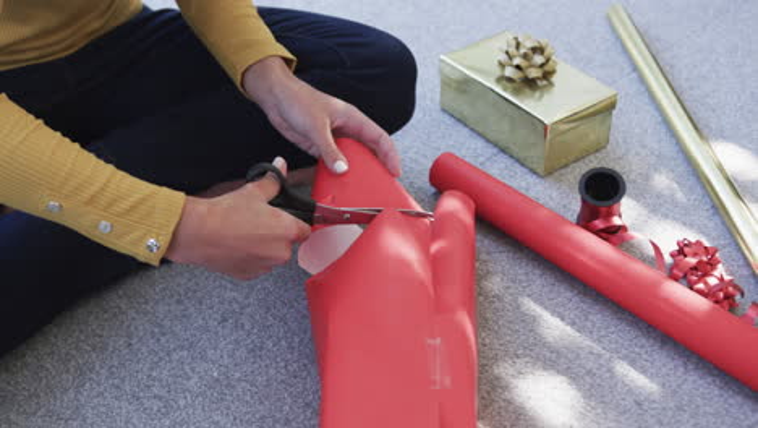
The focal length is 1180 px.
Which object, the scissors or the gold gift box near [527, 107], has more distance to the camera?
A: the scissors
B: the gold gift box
B
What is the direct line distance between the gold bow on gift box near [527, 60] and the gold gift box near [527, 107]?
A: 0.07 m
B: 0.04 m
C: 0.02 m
A
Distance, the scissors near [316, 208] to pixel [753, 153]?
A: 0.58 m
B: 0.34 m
A
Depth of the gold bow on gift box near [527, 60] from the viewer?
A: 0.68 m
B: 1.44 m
B
